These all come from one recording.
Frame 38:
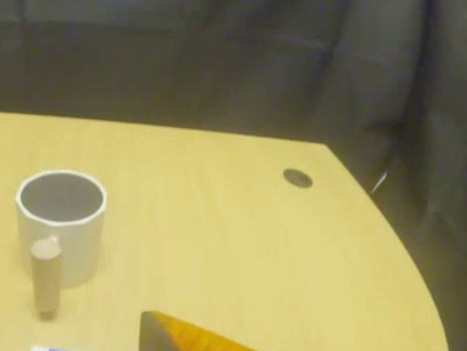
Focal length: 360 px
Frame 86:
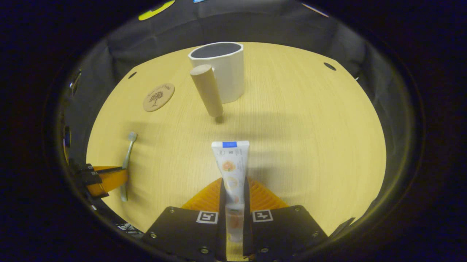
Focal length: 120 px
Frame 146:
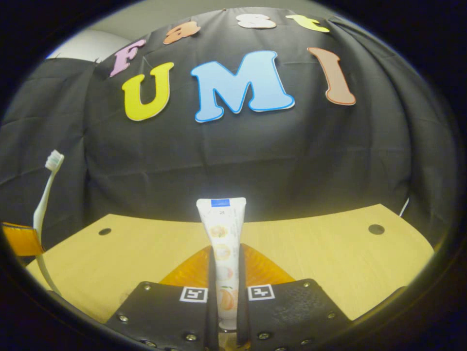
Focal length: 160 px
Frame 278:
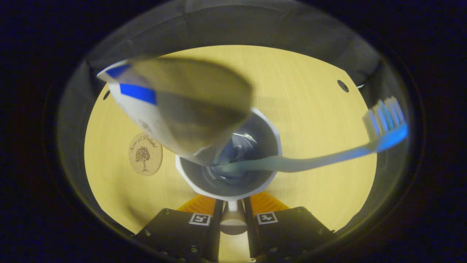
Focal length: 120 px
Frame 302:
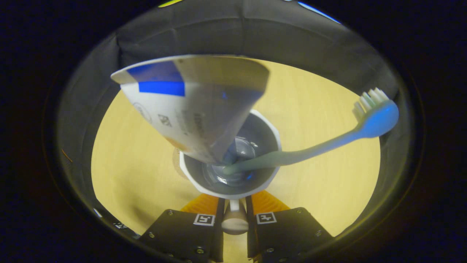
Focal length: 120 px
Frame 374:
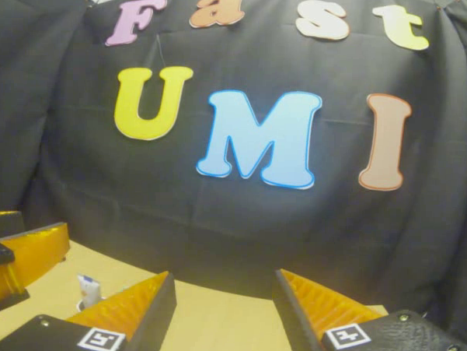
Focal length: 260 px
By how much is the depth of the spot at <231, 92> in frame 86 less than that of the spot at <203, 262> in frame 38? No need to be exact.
21cm.
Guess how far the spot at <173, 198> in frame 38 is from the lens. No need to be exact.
47cm.
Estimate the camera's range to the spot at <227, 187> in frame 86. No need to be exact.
12cm.
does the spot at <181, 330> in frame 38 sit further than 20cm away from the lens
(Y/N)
N.
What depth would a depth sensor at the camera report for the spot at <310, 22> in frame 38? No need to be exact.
68cm.
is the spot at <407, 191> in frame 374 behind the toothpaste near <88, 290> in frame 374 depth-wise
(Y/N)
Y.
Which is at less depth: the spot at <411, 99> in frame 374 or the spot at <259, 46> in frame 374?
The spot at <411, 99> in frame 374.
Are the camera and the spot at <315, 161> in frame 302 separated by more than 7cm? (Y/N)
Y.
